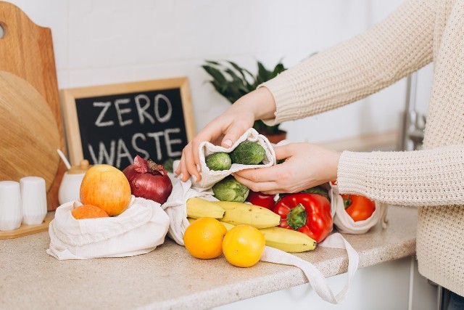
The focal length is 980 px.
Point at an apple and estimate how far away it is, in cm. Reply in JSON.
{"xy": [106, 189], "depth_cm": 153.8}
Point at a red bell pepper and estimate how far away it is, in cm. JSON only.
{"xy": [306, 214], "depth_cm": 160.2}
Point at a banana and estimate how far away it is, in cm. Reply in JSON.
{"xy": [248, 215], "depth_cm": 156.4}
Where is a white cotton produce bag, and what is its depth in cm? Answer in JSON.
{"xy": [269, 252], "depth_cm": 153.7}
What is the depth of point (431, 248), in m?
1.576
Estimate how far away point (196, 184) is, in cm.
161.5
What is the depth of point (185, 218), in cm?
157.8
